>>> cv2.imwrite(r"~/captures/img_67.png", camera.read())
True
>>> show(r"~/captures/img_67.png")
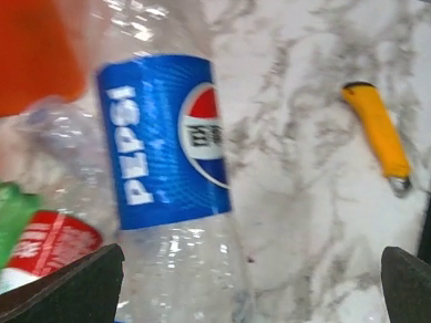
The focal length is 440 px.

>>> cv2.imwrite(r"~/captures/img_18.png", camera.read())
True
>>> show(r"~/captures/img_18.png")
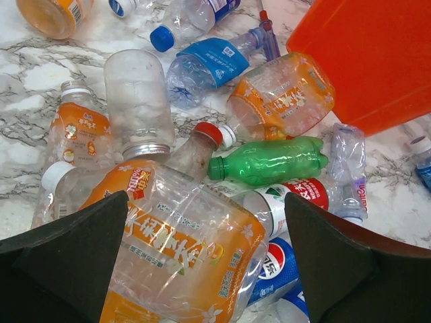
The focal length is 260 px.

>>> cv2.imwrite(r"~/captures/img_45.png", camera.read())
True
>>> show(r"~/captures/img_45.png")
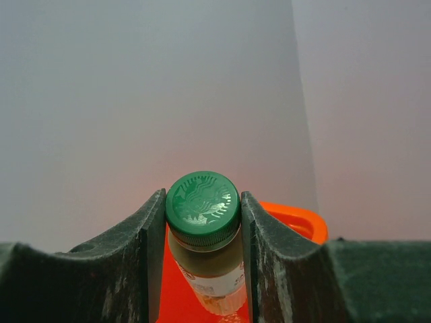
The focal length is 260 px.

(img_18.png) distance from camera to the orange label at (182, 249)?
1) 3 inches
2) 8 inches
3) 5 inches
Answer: 2
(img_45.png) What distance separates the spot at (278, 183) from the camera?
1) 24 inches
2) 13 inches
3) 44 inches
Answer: 1
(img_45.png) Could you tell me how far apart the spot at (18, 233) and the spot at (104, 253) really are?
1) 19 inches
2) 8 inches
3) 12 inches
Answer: 1
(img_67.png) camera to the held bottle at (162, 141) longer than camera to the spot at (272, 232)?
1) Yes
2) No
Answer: 2
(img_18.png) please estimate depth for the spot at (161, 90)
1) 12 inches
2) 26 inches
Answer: 1
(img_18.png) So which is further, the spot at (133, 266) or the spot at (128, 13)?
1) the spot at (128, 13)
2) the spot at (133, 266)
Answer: 1
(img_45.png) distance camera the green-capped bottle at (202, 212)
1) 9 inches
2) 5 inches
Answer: 2
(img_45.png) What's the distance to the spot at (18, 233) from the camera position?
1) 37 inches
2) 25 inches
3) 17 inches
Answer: 3
